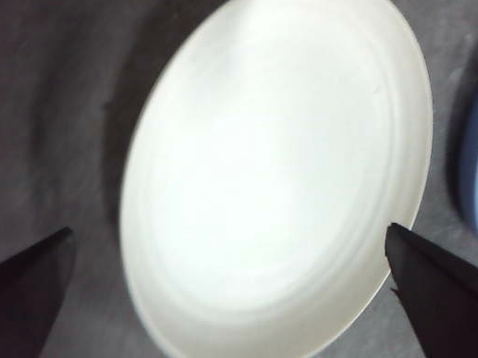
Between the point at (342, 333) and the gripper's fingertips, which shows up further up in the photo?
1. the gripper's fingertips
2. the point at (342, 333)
1
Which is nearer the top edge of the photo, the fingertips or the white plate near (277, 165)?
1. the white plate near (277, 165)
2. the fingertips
1
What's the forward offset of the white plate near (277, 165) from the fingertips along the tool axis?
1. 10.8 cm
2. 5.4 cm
1
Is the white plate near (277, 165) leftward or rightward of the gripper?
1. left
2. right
2
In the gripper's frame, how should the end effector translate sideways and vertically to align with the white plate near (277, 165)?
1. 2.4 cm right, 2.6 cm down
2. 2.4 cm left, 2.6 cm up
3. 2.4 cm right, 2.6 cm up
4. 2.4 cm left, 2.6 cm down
1
